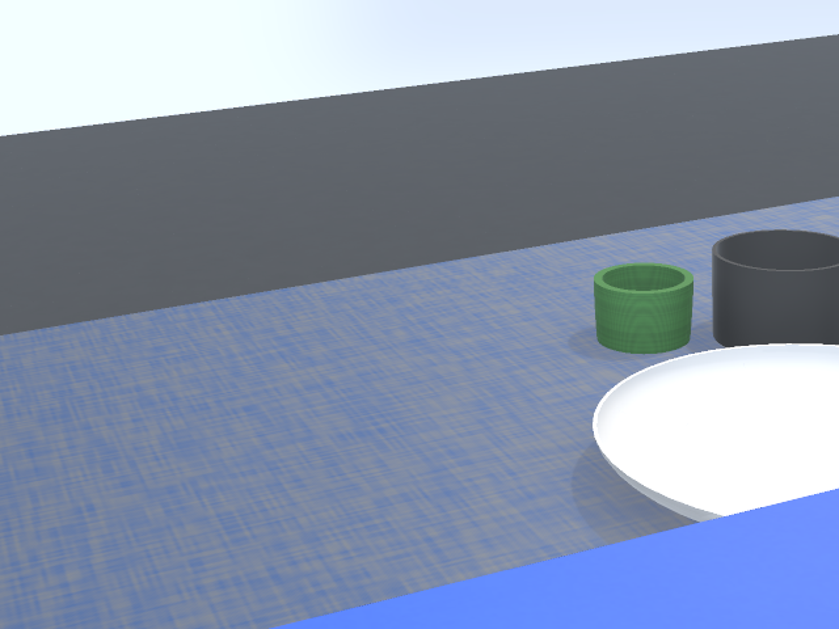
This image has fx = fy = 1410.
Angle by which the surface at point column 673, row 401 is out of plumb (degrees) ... 59°
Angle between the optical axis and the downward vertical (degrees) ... 71°
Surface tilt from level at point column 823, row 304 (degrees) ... 89°
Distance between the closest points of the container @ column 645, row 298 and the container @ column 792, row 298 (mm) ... 10 millimetres
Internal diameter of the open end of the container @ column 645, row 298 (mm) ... 42 millimetres
